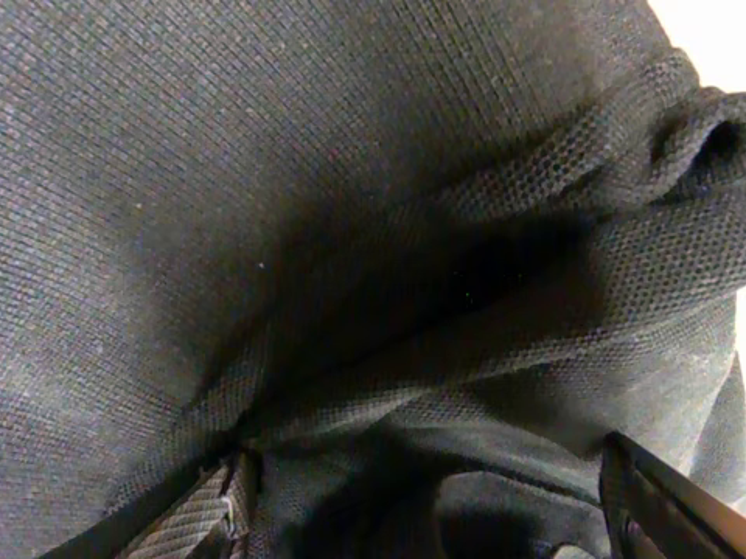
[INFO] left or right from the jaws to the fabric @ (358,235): left
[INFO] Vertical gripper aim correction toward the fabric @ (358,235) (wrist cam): up
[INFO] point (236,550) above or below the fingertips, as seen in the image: below
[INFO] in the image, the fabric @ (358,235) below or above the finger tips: above
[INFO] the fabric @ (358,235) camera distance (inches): 3
